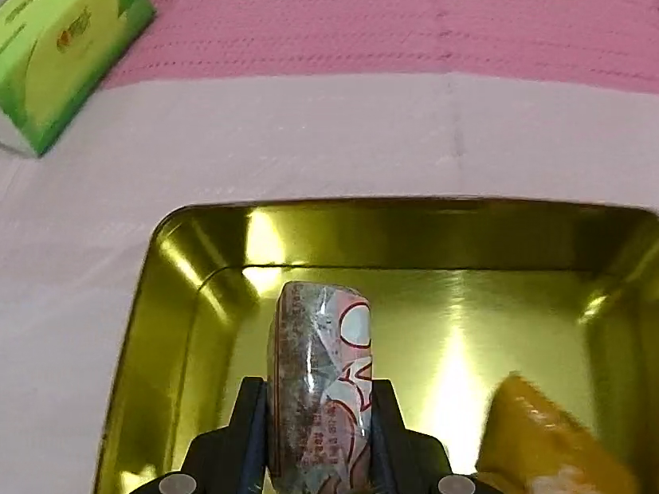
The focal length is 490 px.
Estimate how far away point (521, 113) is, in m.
0.215
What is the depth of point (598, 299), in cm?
16.7
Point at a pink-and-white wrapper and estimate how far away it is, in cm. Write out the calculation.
Position in the image: (322, 359)
Opposite edges: (271, 394), (370, 396)
Apparent size = sqrt((370 - 271)^2 + (396 - 394)^2) = 99 px
Real size: about 2.2 cm
Depth = focal length * real size / apparent size = 490 * 2.2 / 99 = 10.9 cm
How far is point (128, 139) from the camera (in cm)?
24.7
